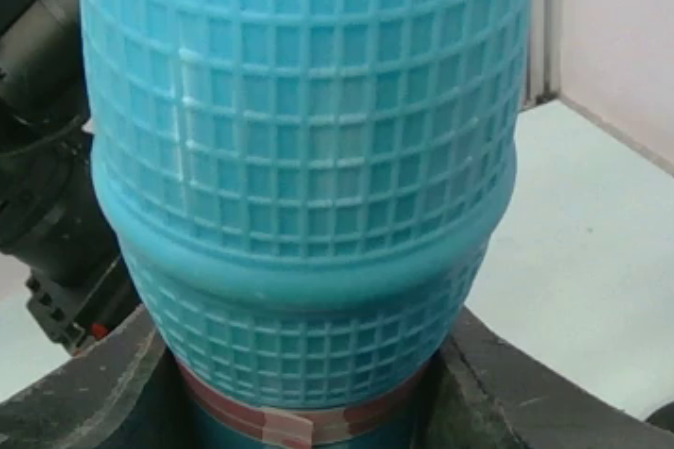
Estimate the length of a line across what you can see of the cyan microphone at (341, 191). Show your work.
Actual size ≈ 4.1 cm
Edges: (97, 191), (510, 191)
Size in pixels = 510 - 97 = 413 px
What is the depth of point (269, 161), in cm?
6.8
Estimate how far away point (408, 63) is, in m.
0.064
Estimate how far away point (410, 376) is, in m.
0.097
